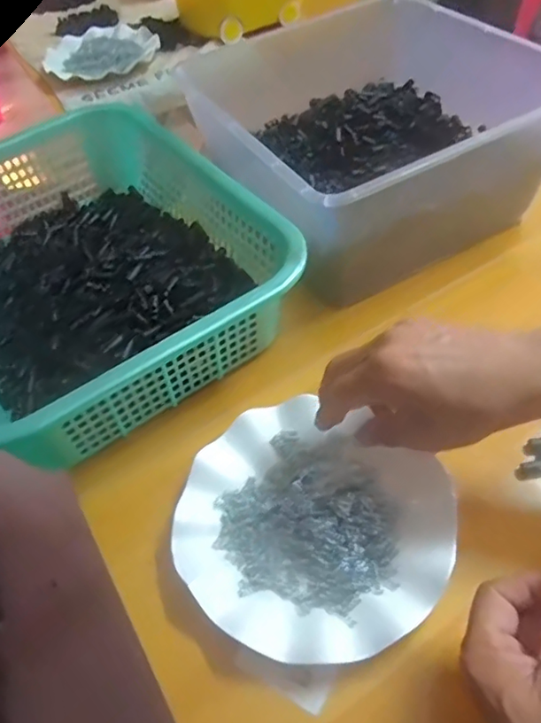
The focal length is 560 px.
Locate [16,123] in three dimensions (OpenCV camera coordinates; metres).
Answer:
(-0.885, -0.827, 1.968)

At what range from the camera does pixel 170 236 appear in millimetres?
559

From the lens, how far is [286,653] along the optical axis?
0.330m

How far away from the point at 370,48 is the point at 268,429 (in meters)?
0.493

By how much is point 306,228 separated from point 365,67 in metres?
0.337

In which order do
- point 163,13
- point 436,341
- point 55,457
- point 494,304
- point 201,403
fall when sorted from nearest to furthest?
point 436,341 → point 55,457 → point 201,403 → point 494,304 → point 163,13

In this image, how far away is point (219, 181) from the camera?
20.09 inches

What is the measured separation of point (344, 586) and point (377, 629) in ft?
0.107

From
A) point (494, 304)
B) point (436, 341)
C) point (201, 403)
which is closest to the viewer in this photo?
point (436, 341)

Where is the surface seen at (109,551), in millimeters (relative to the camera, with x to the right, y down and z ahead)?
(-114, 135, 398)

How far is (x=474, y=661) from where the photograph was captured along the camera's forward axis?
273 mm

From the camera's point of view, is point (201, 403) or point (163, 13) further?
point (163, 13)

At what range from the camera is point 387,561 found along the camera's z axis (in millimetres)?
369

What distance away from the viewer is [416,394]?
32.1 cm

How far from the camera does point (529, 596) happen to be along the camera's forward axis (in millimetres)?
293

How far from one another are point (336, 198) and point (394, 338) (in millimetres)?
130

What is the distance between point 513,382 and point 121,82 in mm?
792

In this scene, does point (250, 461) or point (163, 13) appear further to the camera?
point (163, 13)

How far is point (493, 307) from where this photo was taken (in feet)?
1.937

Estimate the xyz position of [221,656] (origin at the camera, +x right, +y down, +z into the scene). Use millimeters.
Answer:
(-30, 184, 351)

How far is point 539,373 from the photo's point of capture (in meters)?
0.314

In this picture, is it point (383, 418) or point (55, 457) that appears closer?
point (383, 418)

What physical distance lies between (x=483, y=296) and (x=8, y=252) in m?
0.513
